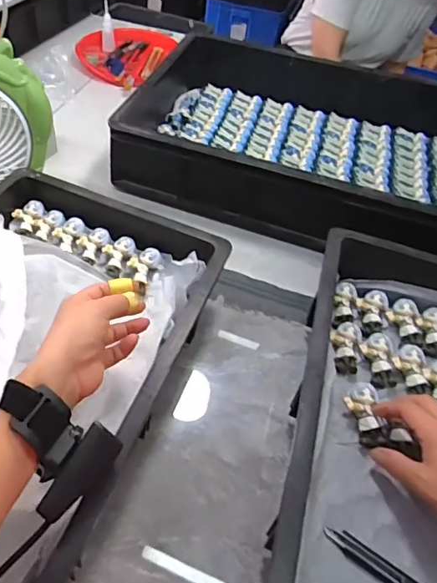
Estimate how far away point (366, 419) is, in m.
0.462
